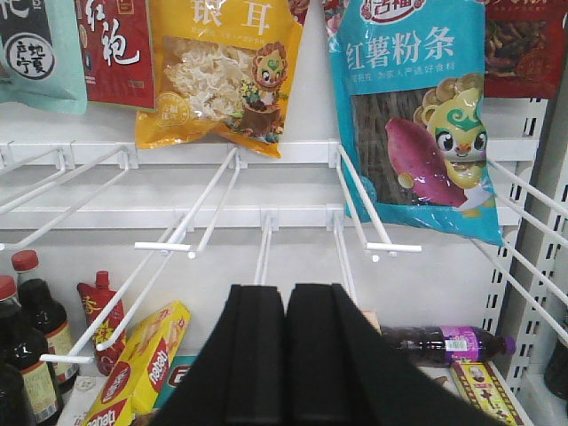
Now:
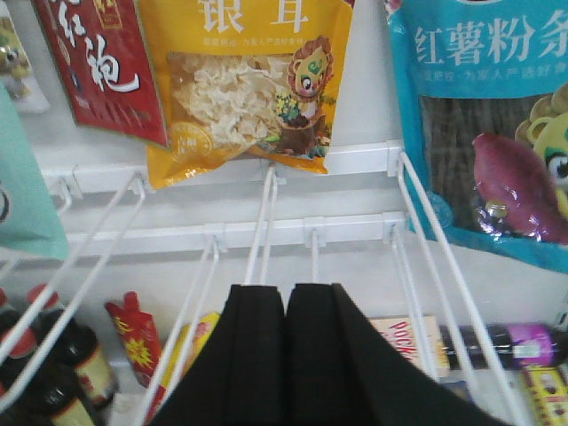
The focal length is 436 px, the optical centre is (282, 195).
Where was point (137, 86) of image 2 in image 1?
[137, 60]
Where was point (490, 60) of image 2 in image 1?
[394, 63]
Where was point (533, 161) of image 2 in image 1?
[427, 138]
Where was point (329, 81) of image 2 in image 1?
[284, 81]
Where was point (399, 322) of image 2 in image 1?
hidden
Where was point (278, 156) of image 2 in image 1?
[241, 137]
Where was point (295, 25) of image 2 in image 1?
[259, 29]
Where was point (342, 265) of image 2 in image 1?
[291, 256]
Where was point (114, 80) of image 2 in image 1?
[121, 54]
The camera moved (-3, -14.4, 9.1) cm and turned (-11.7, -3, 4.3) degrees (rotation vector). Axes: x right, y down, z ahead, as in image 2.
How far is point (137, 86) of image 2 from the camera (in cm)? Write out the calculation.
In image 1: (137, 60)
Lens distortion: small
With the camera's turn undone = (137, 60) rotated by (11.7, 3, -4.3) degrees = (137, -30)
Shift in y = -30 - 86 = -116 px
Pixels from centre = -30 - 195 = -225 px
Depth = (focal length * move down - pixels from centre * move ahead) / shift = (436 * (-14.4) - (-225) * 9.1) / (-116) = (-6278.4 - (-2047.5)) / (-116) = -4230.9 / (-116) = 36.5 cm
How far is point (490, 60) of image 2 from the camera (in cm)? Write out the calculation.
In image 1: (394, 63)
Lens distortion: small
With the camera's turn undone = (394, 63) rotated by (11.7, 3, -4.3) degrees = (415, -55)
Shift in y = -55 - 60 = -115 px
Pixels from centre = -55 - 195 = -250 px
Depth = (focal length * move down - pixels from centre * move ahead) / shift = (436 * (-14.4) - (-250) * 9.1) / (-115) = (-6278.4 - (-2275)) / (-115) = -4003.4 / (-115) = 34.8 cm
